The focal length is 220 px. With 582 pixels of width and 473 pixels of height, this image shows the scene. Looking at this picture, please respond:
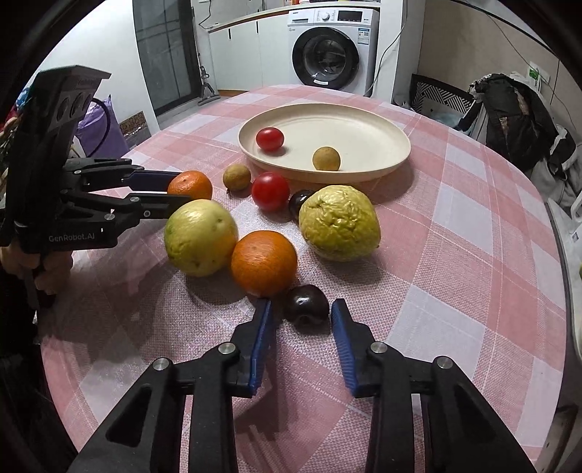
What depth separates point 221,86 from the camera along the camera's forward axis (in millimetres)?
1878

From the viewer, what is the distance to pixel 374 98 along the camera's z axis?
1125 millimetres

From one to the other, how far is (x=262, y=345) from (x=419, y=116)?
0.492 m

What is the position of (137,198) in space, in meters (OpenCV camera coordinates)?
(-0.096, -0.030, 0.102)

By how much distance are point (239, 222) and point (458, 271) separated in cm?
18.5

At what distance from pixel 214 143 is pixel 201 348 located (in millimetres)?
265

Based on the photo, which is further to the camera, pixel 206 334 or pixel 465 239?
pixel 465 239

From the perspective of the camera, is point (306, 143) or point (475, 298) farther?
point (306, 143)

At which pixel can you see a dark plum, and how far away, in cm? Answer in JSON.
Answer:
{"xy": [305, 303], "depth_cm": 11.4}

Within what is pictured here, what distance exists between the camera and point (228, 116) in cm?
33.6

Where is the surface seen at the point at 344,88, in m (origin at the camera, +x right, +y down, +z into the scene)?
(0.284, -1.058, 1.149)

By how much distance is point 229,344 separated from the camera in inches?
3.06

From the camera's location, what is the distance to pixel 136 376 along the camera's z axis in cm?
10.2

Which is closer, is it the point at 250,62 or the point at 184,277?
the point at 184,277

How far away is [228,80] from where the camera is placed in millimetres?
1761

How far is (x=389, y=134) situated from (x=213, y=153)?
230mm

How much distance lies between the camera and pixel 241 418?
0.094m

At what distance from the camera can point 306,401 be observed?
10.1 centimetres
